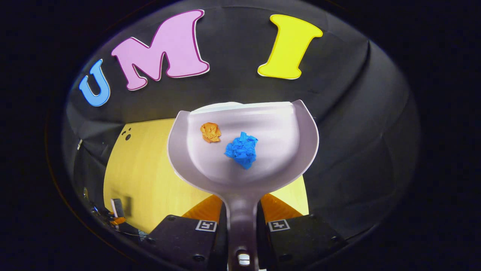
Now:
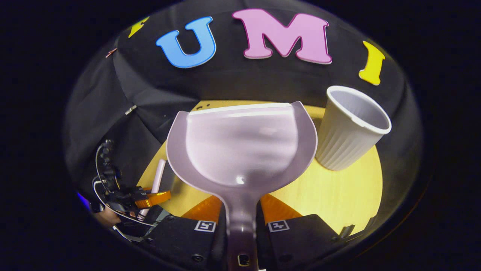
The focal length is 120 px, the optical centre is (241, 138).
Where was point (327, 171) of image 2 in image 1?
hidden
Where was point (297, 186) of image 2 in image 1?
hidden
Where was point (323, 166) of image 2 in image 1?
hidden
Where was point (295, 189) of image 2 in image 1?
hidden
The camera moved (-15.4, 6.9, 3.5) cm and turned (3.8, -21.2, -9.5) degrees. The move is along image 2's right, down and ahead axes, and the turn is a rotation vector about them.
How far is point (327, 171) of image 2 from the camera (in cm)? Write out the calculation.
In image 1: hidden, so can't triangulate
Depth by eye ≈ 33.8 cm
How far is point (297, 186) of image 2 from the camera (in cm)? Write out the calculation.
In image 1: hidden, so can't triangulate
Depth by eye ≈ 33.1 cm
